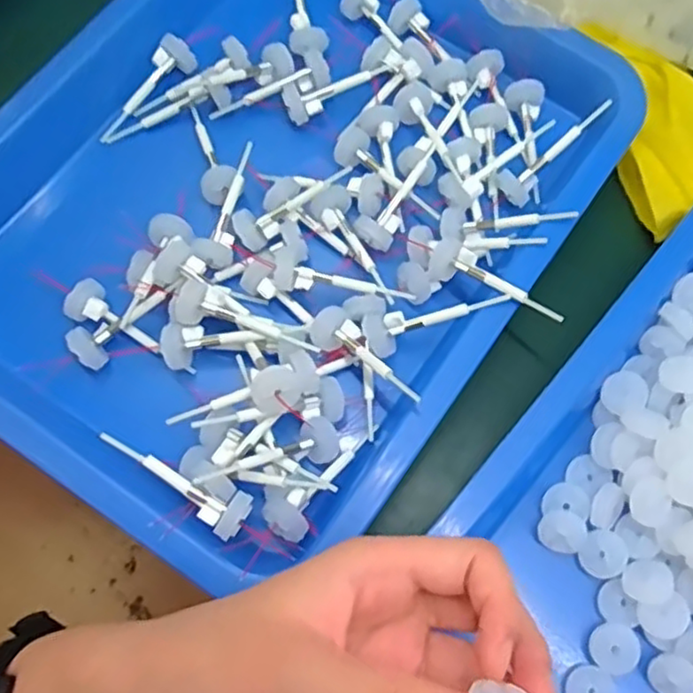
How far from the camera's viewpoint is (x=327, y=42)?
0.39 meters

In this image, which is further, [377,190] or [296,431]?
[377,190]

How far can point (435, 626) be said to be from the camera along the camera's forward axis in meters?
0.23

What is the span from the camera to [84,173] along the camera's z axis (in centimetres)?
38.8

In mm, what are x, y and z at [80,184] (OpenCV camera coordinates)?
(-142, -86, 389)

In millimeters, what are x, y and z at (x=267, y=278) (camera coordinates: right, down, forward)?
(-36, -32, 334)

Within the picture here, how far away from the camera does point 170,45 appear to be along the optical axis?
386mm

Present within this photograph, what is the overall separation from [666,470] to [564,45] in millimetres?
228

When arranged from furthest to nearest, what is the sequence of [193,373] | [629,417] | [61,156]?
[61,156], [193,373], [629,417]

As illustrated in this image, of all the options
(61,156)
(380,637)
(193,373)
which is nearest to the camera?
(380,637)

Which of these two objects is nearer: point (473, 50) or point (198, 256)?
point (198, 256)

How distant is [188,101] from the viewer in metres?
0.39

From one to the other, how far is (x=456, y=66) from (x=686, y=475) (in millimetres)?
244

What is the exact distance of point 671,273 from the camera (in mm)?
319

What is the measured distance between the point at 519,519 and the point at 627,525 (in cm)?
4.8

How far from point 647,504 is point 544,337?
4.19 inches

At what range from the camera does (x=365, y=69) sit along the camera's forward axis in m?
0.38

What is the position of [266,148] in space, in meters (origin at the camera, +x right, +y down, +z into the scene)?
(-0.042, -0.106, 0.383)

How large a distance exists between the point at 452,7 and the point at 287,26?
9.1 centimetres

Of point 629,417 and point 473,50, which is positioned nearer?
point 629,417

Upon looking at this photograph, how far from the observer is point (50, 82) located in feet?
1.21

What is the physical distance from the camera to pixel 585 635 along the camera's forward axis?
28.6cm

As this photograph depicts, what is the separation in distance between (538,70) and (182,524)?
294 mm
